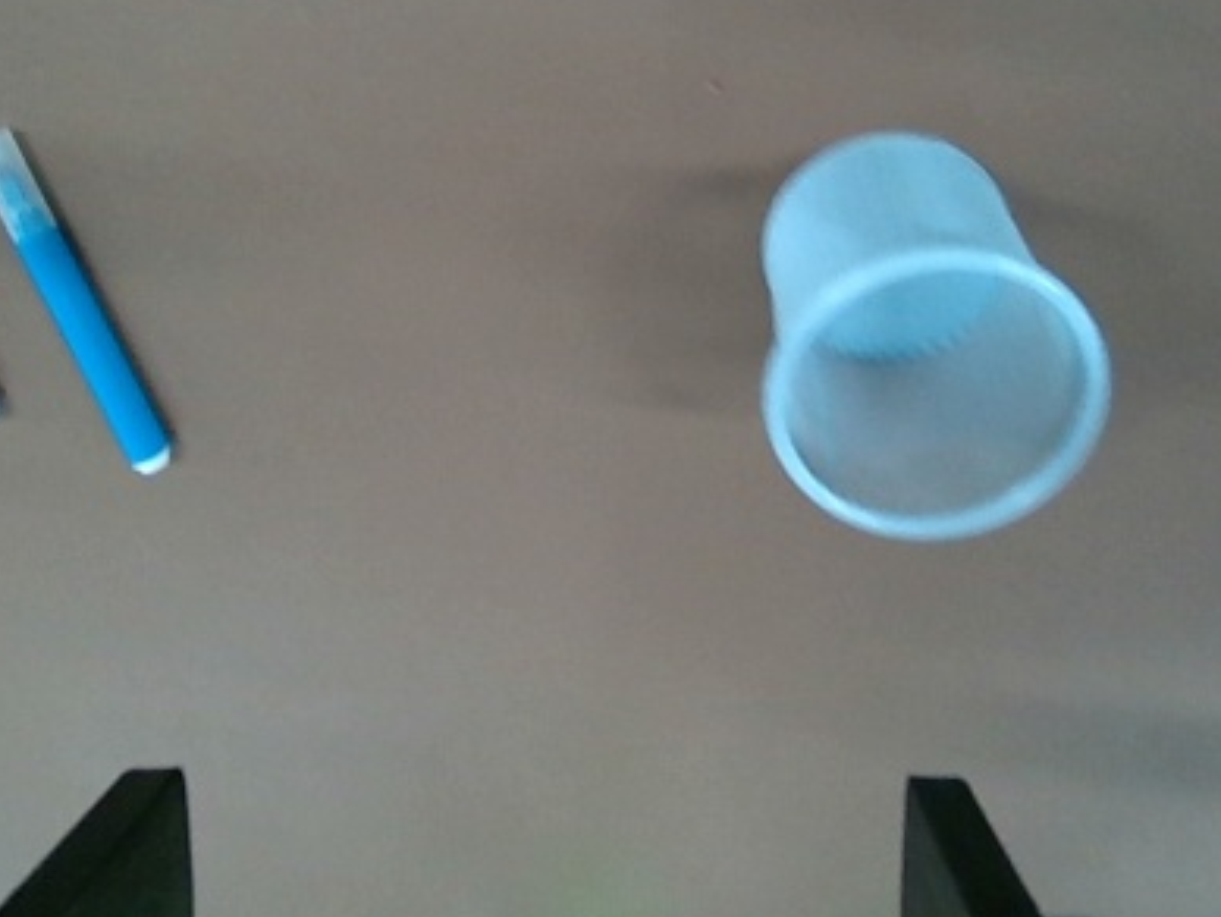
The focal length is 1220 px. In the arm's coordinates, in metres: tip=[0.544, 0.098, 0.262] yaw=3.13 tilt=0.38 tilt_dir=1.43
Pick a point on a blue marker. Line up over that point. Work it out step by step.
Blue marker: at (51, 262)
Spot straight below the gripper: (637, 163)
Error right in the picture ≈ -0.201 m
Error up in the picture ≈ -0.033 m
Picture right, in the arm's axes = (cos(yaw), sin(yaw)) = (cos(3.13), sin(3.13)) = (-1.000, 0.012)
Picture up, in the arm's axes = (-sin(yaw), cos(yaw)) = (-0.012, -1.000)
Move = error right * picture right + error up * picture up = -0.201 * (-1.000, 0.012) + (-0.033) * (-0.012, -1.000) = (0.201, 0.031) m
New position = tip + move = (0.544, 0.098) + (0.201, 0.031) = (0.745, 0.129) m
Length of the move = sqrt(0.201^2 + 0.031^2) = 0.203 m
Lined up already (within 0.02 m)? 0.203 >= 0.02, so no
